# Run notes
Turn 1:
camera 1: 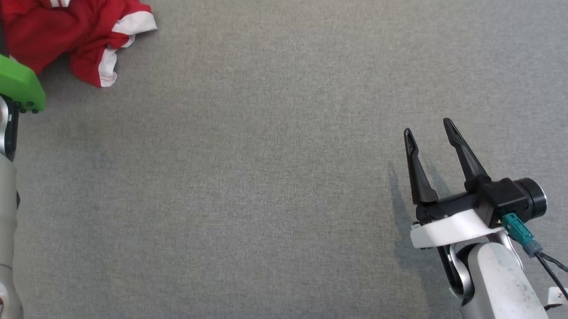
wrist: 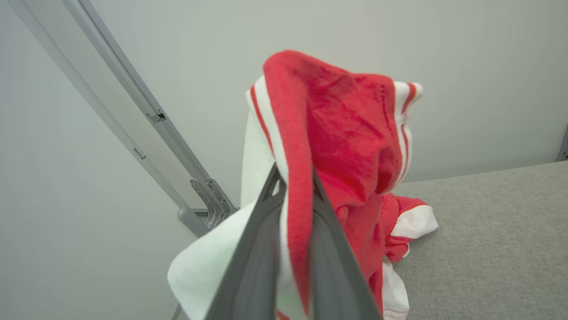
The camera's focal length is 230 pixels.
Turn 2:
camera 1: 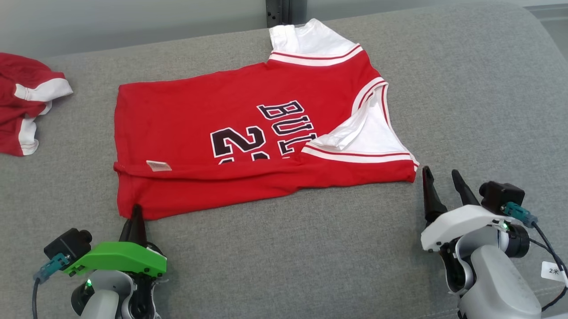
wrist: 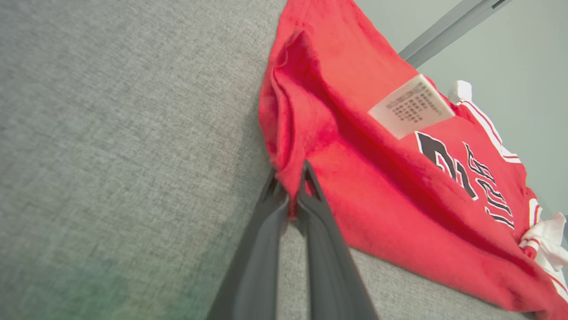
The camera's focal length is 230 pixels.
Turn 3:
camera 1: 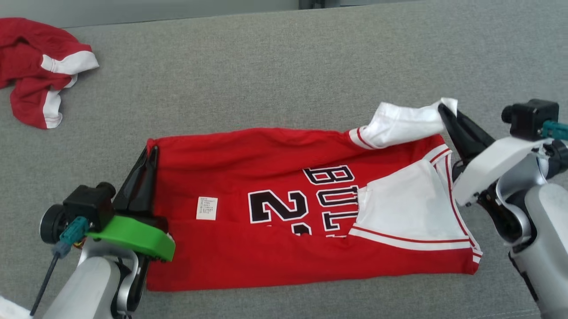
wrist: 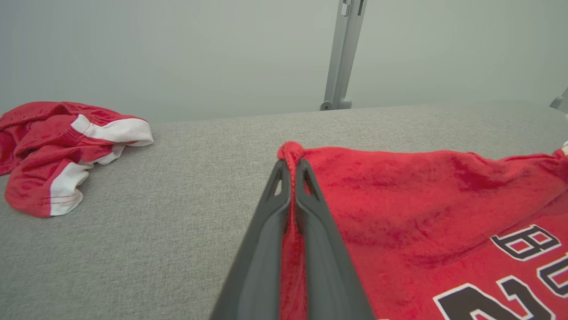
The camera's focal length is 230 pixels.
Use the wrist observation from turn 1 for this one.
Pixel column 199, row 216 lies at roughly 78.3 cm from the camera.
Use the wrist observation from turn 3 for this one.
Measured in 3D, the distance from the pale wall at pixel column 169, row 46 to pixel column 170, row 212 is 45.6 cm.
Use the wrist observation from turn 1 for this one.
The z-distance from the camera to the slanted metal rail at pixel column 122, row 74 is 57.6 cm.
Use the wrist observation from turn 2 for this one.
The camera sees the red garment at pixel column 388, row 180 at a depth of 14.8 cm.
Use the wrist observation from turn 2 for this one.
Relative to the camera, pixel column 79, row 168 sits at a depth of 7.5 cm.
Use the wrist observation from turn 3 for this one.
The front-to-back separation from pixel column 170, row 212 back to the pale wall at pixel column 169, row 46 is 30.3 cm.
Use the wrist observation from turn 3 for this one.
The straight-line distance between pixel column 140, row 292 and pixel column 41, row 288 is 7.3 cm.
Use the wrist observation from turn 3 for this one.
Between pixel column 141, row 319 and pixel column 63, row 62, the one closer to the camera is pixel column 141, row 319.
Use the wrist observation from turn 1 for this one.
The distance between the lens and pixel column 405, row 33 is 42.3 cm.
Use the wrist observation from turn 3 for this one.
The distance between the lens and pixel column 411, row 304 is 16.1 cm.
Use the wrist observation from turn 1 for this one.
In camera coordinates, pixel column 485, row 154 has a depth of 53.2 cm.
